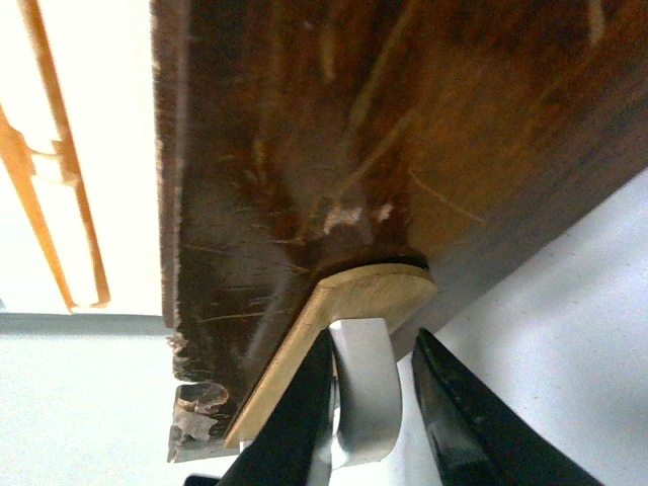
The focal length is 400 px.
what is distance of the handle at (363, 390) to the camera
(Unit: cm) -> 8.9
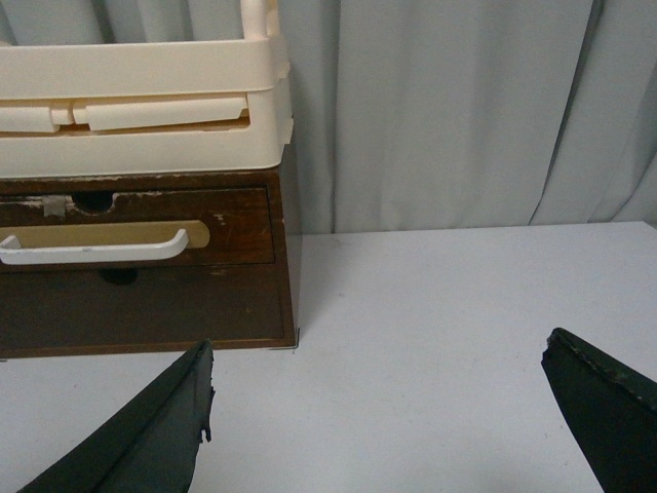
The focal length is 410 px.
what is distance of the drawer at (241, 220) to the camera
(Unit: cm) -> 38.0
